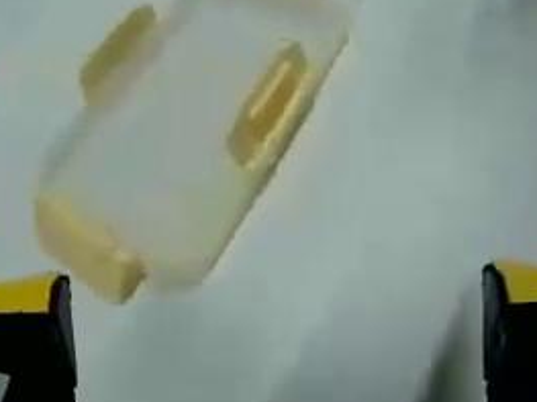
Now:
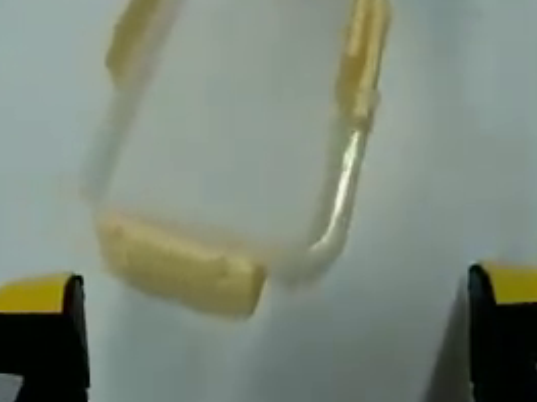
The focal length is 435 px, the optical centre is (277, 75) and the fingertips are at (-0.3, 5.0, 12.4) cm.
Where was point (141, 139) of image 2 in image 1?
[92, 147]
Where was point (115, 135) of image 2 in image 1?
[74, 139]
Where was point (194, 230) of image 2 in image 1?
[101, 223]
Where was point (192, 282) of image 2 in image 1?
[87, 261]
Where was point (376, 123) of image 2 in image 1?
[280, 171]
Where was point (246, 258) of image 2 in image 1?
[128, 252]
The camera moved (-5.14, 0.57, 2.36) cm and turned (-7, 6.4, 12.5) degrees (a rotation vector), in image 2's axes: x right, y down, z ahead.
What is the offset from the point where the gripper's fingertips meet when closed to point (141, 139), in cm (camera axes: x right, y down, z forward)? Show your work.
Same point in image 1: (92, 147)
Lens distortion: too large to triangulate
Depth by eye: about 17.6 cm
Right of the camera: about -5.8 cm
Down from the camera: about 2.7 cm
Offset = (right, down, depth) - fingertips = (-5.8, 2.7, 17.6) - (-0.3, 5.0, 12.4) = (-5.5, -2.3, 5.2) cm
Between the fingers? no
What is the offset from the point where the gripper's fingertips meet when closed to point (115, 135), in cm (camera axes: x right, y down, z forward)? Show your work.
Same point in image 1: (74, 139)
Lens distortion: too large to triangulate
Depth by eye: about 18.0 cm
Right of the camera: about -7.1 cm
Down from the camera: about 2.7 cm
Offset = (right, down, depth) - fingertips = (-7.1, 2.7, 18.0) - (-0.3, 5.0, 12.4) = (-6.8, -2.3, 5.6) cm
Between the fingers? no
